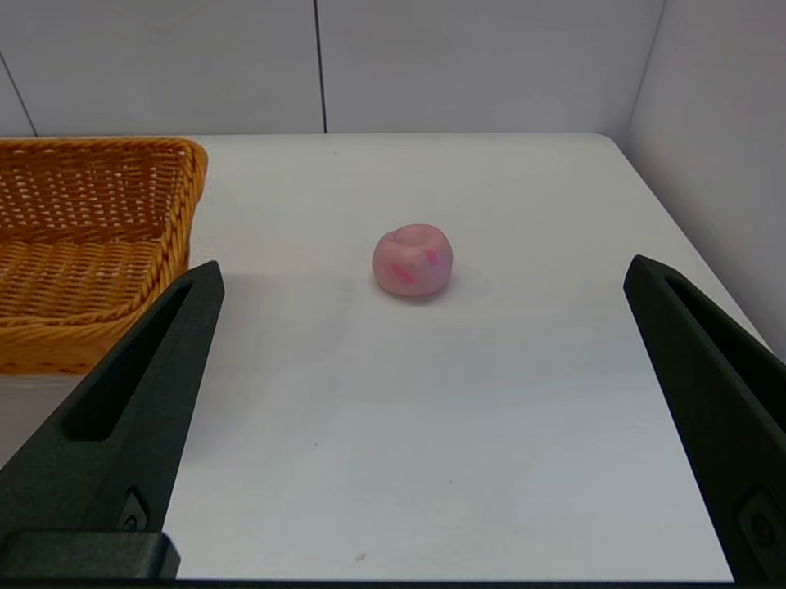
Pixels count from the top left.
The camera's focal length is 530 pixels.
If something struck the basket seen at (18, 236) on its right as seen in the photo, would the basket seen at (18, 236) move toward the edge or the middle of the frame?
(a) the edge
(b) the middle
(a) the edge
For the basket seen at (18, 236) to be kept by the crop, which half of the frame should be trimmed off, left or right?
(a) right
(b) left
(a) right
